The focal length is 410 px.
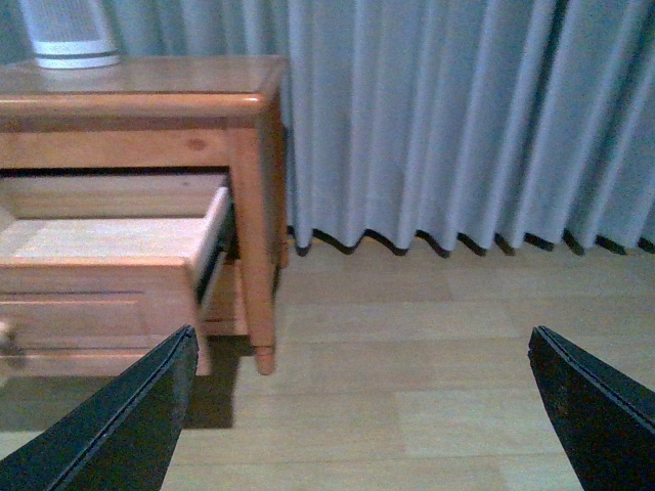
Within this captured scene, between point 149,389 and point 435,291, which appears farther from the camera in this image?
point 435,291

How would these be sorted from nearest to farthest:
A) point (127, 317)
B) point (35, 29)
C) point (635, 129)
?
point (127, 317), point (35, 29), point (635, 129)

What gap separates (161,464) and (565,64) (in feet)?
3.46

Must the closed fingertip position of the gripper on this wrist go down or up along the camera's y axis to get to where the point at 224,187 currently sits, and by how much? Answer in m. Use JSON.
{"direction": "up", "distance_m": 0.109}

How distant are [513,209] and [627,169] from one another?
297 millimetres

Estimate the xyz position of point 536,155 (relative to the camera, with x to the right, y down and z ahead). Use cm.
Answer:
(50.2, -22.7, 97.3)

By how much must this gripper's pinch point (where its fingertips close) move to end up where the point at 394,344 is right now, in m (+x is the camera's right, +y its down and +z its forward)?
(0.133, 0.176, 0.761)

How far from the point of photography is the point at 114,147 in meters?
0.53

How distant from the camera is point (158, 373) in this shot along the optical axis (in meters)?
0.08

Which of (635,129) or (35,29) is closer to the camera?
(35,29)

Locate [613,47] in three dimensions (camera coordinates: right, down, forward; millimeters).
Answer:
(588, -418, 831)

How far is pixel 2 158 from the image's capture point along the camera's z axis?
537mm

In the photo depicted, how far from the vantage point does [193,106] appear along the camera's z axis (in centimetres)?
48.7

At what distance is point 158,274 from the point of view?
1.201 ft

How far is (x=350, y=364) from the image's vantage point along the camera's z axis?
2.669ft

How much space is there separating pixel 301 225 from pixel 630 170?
2.821 feet

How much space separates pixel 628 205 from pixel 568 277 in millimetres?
248

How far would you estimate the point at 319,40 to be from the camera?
2.802ft

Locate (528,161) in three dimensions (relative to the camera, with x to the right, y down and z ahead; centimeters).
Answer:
(49.1, -21.8, 99.0)

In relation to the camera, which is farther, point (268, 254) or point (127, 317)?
point (268, 254)

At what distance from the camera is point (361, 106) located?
3.001 feet

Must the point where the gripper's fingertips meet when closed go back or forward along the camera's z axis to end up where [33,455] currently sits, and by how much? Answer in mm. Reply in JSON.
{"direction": "back", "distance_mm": 39}

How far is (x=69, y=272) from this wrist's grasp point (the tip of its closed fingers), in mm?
354

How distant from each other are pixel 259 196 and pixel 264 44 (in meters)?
0.48

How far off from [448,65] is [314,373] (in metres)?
0.72

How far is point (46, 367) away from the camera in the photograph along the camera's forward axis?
1.362ft

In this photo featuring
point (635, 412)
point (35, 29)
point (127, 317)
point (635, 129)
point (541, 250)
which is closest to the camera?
point (635, 412)
